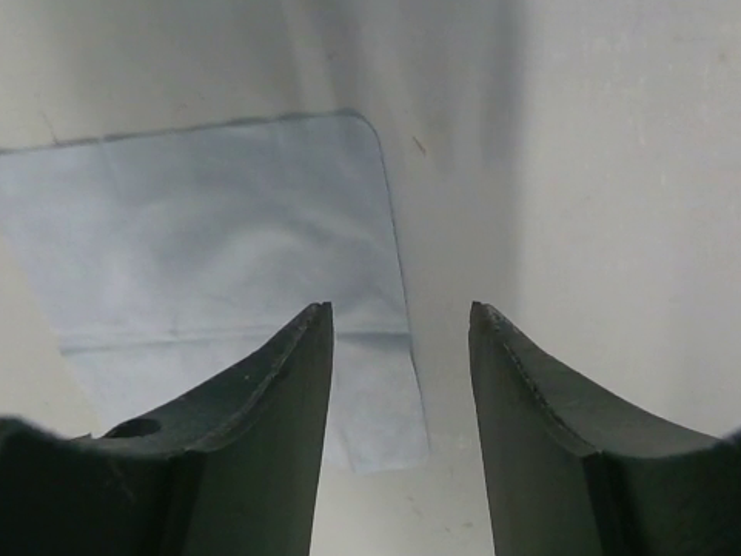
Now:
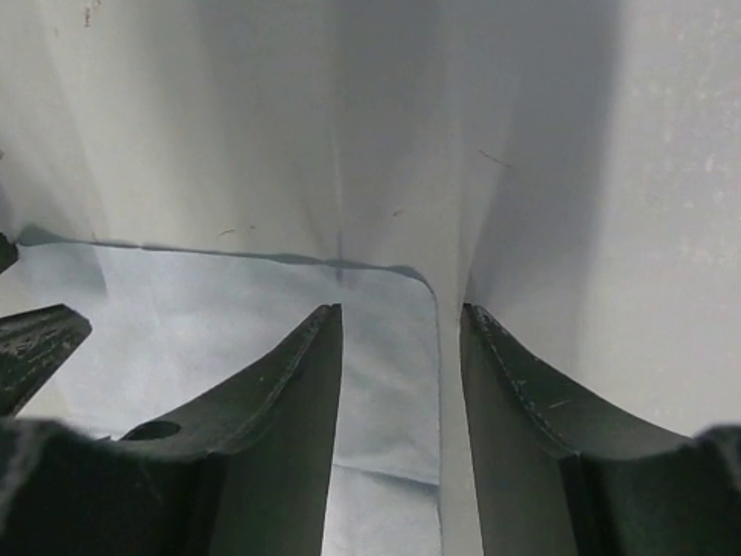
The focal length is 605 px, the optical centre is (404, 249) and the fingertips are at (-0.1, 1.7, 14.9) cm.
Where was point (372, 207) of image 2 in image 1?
[309, 54]
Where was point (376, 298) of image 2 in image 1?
[325, 145]
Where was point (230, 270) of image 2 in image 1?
[188, 146]
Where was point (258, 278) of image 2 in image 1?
[214, 148]
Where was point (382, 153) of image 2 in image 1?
out of view
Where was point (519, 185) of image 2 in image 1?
[437, 12]
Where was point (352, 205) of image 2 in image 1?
[291, 56]
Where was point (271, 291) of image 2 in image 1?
[229, 159]
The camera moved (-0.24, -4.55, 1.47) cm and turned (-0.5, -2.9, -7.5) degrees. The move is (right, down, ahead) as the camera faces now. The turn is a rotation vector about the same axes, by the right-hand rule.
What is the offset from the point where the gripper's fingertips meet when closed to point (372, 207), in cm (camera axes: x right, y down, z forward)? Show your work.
Match in image 1: (309, 54)
Lens distortion: small
Without the rotation = (309, 54) rotated by (0.5, 2.9, 7.5) degrees = (366, 41)
Disparity in y = 41 - 207 = -166 px
Pixels from centre = 41 - 249 = -208 px
Depth = (focal length × move down - pixels from centre × move ahead) / disparity = (605 × (-4.55) - (-208) × 1.47) / (-166) = (-2752.75 - (-305.76)) / (-166) = -2446.99 / (-166) = 14.7 cm
Right of the camera = (x - centre x) × depth / focal length = (372 - 404) × 14.7 / 605 = -0.8 cm
Down from the camera = (y - centre y) × depth / focal length = (207 - 249) × 14.7 / 605 = -1.0 cm
From the fingertips = (right, down, depth) - fingertips = (-0.8, -1.0, 14.7) - (-0.1, 1.7, 14.9) = (-0.7, -2.7, -0.2) cm
Between the fingers? no
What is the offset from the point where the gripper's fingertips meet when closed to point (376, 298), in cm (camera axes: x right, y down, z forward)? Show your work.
Match in image 1: (325, 145)
Lens distortion: small
Without the rotation = (325, 145) rotated by (0.5, 2.9, 7.5) degrees = (370, 133)
Disparity in y = 133 - 298 = -165 px
Pixels from centre = 133 - 249 = -116 px
Depth = (focal length × move down - pixels from centre × move ahead) / disparity = (605 × (-4.55) - (-116) × 1.47) / (-165) = (-2752.75 - (-170.52)) / (-165) = -2582.23 / (-165) = 15.6 cm
Right of the camera = (x - centre x) × depth / focal length = (376 - 404) × 15.6 / 605 = -0.7 cm
Down from the camera = (y - centre y) × depth / focal length = (298 - 249) × 15.6 / 605 = 1.3 cm
From the fingertips = (right, down, depth) - fingertips = (-0.7, 1.3, 15.6) - (-0.1, 1.7, 14.9) = (-0.6, -0.4, 0.7) cm
Between the fingers? maybe
